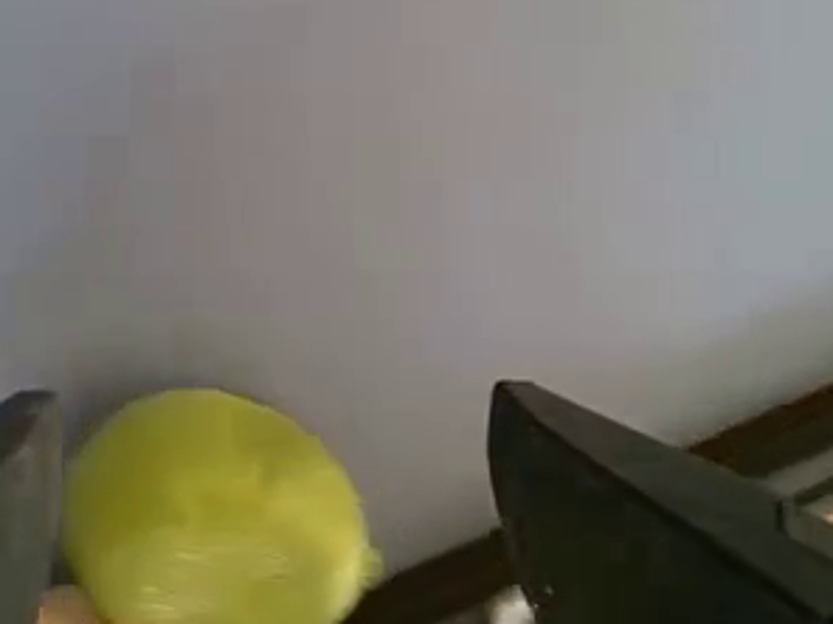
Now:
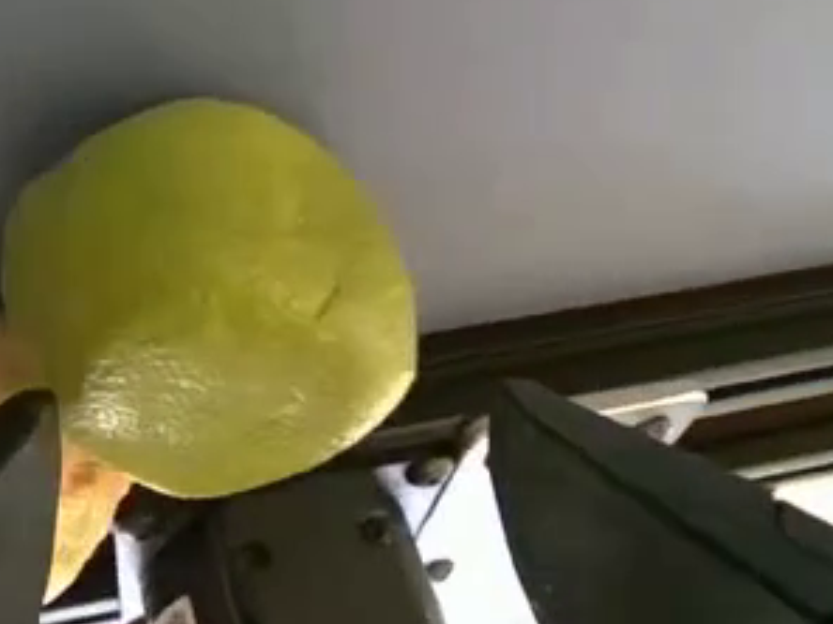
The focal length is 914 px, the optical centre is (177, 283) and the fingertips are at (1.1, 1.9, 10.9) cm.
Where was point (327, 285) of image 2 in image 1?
[258, 467]
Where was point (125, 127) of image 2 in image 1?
[127, 408]
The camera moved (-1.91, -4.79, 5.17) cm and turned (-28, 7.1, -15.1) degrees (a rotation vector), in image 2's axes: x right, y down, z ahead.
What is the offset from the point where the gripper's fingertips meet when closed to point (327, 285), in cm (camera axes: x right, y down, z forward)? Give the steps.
In image 1: (258, 467)
Lens distortion: small
Corrected for the turn = (258, 467) rotated by (28, -7.1, 15.1) degrees = (153, 15)
Shift in y = 15 - 285 = -270 px
Pixels from centre = 15 - 283 = -268 px
Depth = (focal length · move down - pixels from centre · move ahead) / shift = (914 · (-4.79) - (-268) · 5.17) / (-270) = (-4378.06 - (-1385.56)) / (-270) = -2992.5 / (-270) = 11.1 cm
Right of the camera = (x - centre x) · depth / focal length = (327 - 177) · 11.1 / 914 = 1.8 cm
Down from the camera = (y - centre y) · depth / focal length = (285 - 283) · 11.1 / 914 = 0.0 cm
From the fingertips = (right, down, depth) - fingertips = (1.8, 0.0, 11.1) - (1.1, 1.9, 10.9) = (0.7, -1.9, 0.2) cm
Between the fingers? maybe
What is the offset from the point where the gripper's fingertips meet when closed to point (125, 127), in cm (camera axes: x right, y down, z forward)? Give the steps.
In image 1: (127, 408)
Lens distortion: small
Corrected for the turn = (127, 408) rotated by (28, -7.1, 15.1) degrees = (34, -86)
Shift in y = -86 - 127 = -213 px
Pixels from centre = -86 - 283 = -369 px
Depth = (focal length · move down - pixels from centre · move ahead) / shift = (914 · (-4.79) - (-369) · 5.17) / (-213) = (-4378.06 - (-1907.73)) / (-213) = -2470.33 / (-213) = 11.6 cm
Right of the camera = (x - centre x) · depth / focal length = (125 - 177) · 11.6 / 914 = -0.7 cm
Down from the camera = (y - centre y) · depth / focal length = (127 - 283) · 11.6 / 914 = -2.0 cm
From the fingertips = (right, down, depth) - fingertips = (-0.7, -2.0, 11.6) - (1.1, 1.9, 10.9) = (-1.8, -3.9, 0.7) cm
Between the fingers? no
